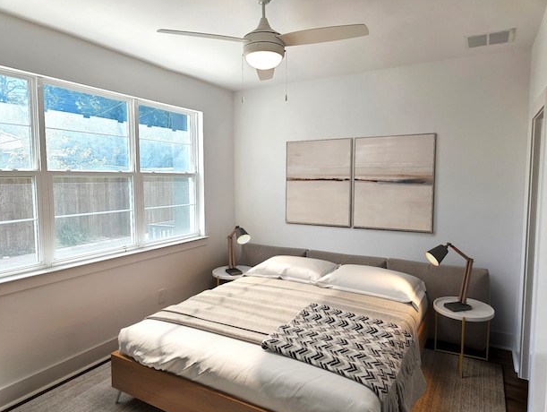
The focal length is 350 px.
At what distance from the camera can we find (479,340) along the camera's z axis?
290cm

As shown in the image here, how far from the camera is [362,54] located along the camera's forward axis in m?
2.93

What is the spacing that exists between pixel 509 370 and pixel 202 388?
236 centimetres

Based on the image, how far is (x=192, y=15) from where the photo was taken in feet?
7.29

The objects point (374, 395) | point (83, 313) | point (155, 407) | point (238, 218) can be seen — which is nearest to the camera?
point (374, 395)

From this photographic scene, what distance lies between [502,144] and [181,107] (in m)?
2.99

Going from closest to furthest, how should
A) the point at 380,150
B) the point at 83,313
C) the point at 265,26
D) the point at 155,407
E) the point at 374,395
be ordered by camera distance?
the point at 374,395 → the point at 265,26 → the point at 155,407 → the point at 83,313 → the point at 380,150

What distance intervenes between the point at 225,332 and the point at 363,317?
94cm

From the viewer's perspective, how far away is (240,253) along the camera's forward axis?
437 cm

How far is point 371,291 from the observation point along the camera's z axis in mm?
2878

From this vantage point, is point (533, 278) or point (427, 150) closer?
point (533, 278)

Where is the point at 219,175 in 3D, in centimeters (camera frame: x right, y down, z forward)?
(-63, -36, 412)

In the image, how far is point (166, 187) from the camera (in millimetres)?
3571

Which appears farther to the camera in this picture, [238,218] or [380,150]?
[238,218]

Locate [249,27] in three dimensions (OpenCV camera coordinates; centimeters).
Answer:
(-17, -122, 238)

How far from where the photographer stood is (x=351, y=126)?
355cm

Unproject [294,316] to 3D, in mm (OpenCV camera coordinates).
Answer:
(151, 774, 2445)

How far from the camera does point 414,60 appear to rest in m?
3.08

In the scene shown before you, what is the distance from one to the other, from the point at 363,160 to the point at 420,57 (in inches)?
40.4

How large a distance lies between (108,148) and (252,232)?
1.90 meters

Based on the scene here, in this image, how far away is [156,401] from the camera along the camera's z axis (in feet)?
6.98

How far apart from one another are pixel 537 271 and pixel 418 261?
1.33 meters

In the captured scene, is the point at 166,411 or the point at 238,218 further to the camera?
the point at 238,218
